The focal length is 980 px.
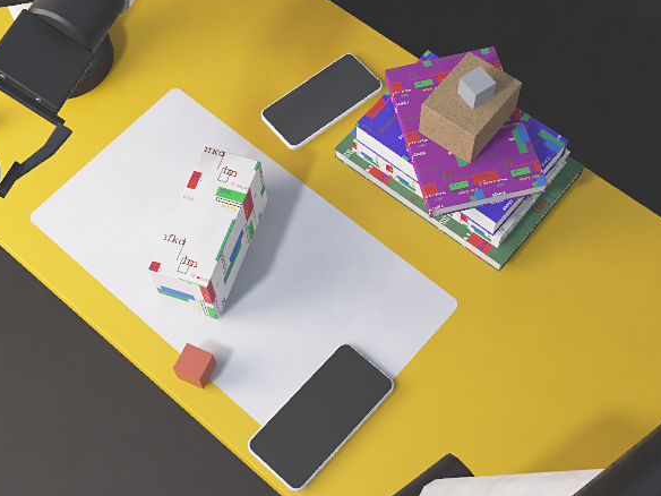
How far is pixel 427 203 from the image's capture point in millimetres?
1067

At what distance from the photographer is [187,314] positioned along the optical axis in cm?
110.9

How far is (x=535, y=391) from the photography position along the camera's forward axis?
1.059m

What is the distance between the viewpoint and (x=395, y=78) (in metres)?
1.133

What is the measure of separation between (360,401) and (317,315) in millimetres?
113

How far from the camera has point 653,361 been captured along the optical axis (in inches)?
42.16

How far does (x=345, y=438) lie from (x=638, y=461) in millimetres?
633

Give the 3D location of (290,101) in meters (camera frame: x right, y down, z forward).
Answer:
(-0.050, -0.183, 1.224)

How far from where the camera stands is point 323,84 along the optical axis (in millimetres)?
1234

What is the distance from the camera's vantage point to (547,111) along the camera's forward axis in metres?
2.174

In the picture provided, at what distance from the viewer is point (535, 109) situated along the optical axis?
217.7 cm

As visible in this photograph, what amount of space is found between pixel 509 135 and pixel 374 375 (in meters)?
0.306

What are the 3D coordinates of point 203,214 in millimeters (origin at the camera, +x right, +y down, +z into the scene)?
(-138, -36, 1060)

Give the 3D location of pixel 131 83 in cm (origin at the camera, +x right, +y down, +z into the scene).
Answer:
(-25.5, -21.1, 125.3)

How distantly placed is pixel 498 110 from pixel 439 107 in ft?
0.205

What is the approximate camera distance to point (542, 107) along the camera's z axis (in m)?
2.180
